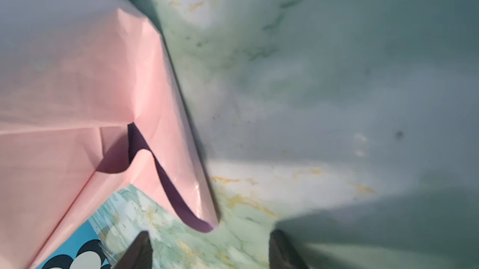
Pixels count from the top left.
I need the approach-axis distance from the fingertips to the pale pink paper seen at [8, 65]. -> 0.8 cm.
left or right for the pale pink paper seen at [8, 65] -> Left.
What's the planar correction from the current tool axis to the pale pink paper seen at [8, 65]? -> 5.9 cm to the left; 6.6 cm up.
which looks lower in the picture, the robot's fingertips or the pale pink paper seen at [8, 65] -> The robot's fingertips.
